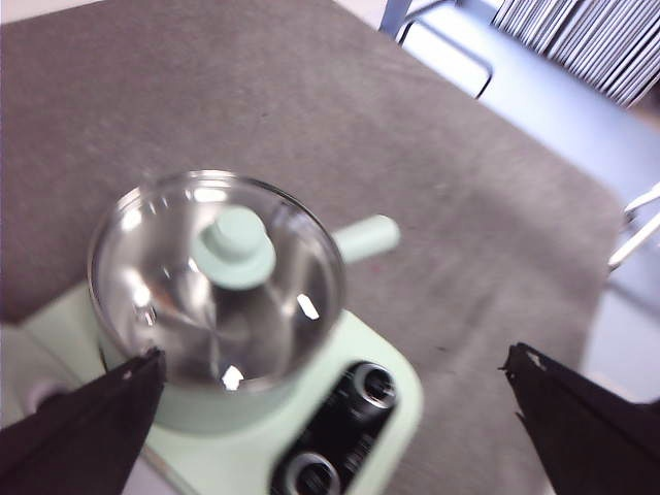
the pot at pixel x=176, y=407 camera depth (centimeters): 27.8
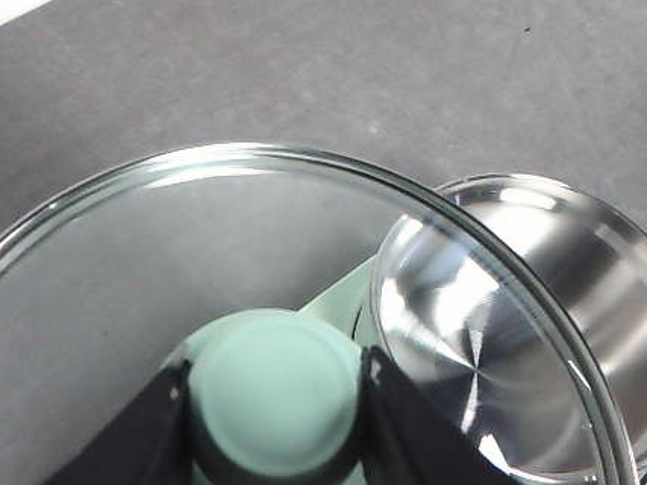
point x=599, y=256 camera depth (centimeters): 36.3
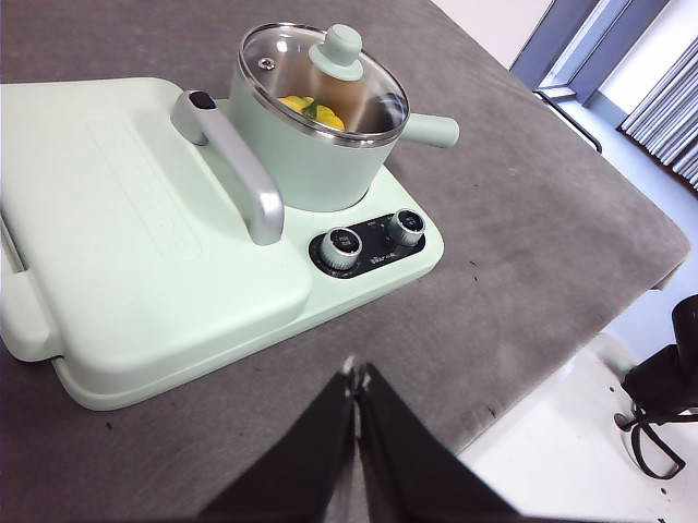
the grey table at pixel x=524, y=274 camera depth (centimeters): 61.4
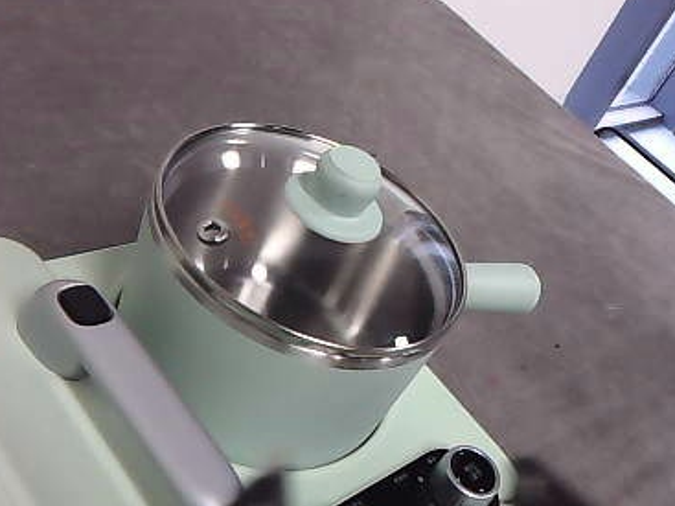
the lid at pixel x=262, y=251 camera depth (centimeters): 37.4
